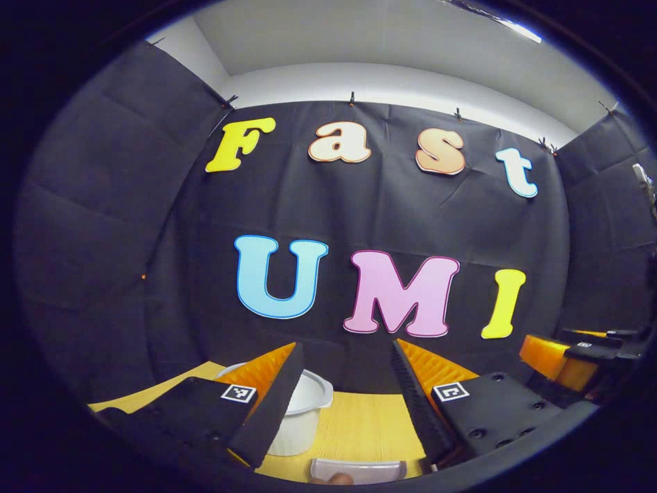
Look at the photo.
Question: Report the depth value at the spot at column 275, row 386.
Answer: Approximately 0.085 m.

Question: Can you estimate how far the spot at column 381, row 294 is from the spot at column 415, row 319?
Answer: That's roughly 0.110 m.

Question: Quick one: depth of the spot at column 263, row 390?
Answer: Depth: 0.075 m.

